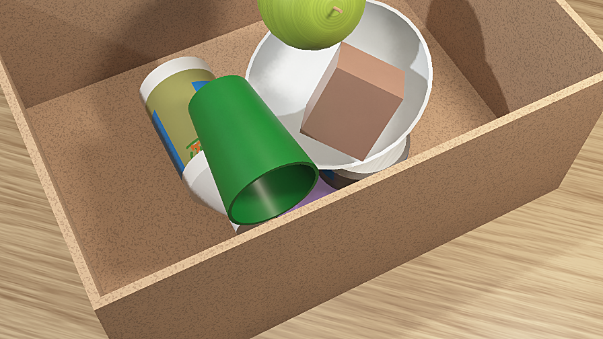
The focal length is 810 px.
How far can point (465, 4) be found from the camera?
0.727m

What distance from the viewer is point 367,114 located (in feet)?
2.000

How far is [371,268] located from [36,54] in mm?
342

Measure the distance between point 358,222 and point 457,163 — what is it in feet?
0.263

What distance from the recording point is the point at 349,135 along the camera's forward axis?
62.3 centimetres

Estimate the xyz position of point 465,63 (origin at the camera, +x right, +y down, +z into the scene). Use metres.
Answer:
(0.156, -0.101, 0.769)

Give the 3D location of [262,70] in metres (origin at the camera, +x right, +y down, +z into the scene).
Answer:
(-0.034, -0.086, 0.700)

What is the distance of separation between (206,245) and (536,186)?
0.284 metres

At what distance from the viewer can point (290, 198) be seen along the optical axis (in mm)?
627

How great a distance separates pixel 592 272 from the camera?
678 millimetres

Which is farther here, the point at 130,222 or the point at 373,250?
the point at 130,222

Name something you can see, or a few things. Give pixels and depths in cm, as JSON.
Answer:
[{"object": "cup", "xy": [250, 152], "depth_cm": 57.3}, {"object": "block", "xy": [353, 101], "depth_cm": 60.5}]

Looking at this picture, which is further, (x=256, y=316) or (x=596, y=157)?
(x=596, y=157)

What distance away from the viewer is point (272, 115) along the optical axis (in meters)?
0.608

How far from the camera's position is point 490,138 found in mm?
555

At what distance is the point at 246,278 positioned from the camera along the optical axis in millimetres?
543

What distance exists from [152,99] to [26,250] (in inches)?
6.49

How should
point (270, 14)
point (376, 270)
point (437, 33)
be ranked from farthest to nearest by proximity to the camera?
1. point (437, 33)
2. point (376, 270)
3. point (270, 14)
